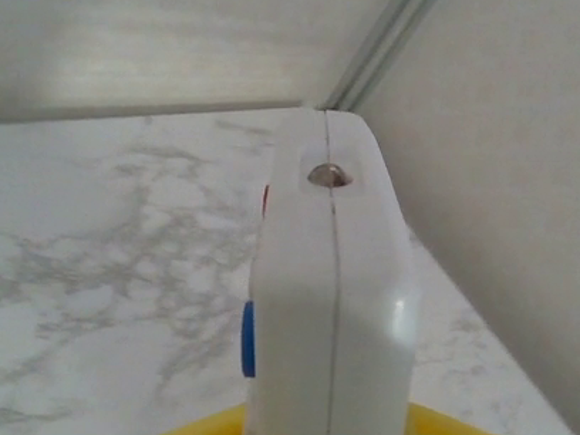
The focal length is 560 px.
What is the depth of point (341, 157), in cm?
7.3
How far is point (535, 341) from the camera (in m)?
0.681
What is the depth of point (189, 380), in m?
0.416
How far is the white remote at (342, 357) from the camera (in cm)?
5.3
